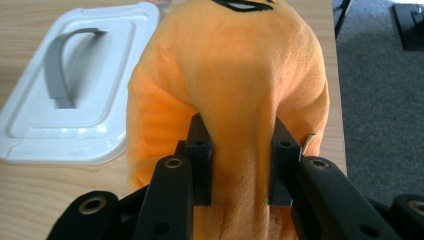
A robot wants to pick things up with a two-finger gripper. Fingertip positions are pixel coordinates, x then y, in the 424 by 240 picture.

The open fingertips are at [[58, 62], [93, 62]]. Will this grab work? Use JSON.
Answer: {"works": true}

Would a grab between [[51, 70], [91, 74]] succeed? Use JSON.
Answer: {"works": true}

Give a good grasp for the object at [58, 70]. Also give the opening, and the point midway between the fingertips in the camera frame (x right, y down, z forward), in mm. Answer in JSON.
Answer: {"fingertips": [[41, 87], [89, 93]], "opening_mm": 70, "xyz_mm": [-167, -34, 246]}

